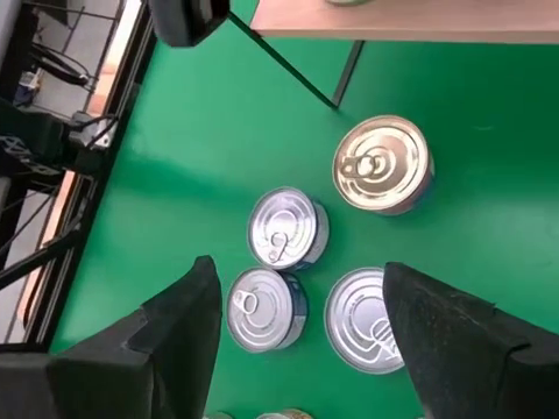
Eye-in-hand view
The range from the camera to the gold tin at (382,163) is 33.4 cm.
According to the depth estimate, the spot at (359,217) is 38.1 cm from the camera.
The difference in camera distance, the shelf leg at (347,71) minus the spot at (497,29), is 22.8 cm.
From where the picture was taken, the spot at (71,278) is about 67.0 cm away.
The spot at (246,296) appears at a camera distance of 39.9 cm.
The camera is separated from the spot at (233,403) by 41.5 cm.
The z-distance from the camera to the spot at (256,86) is 51.1 cm.
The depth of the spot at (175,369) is 6.8 cm.
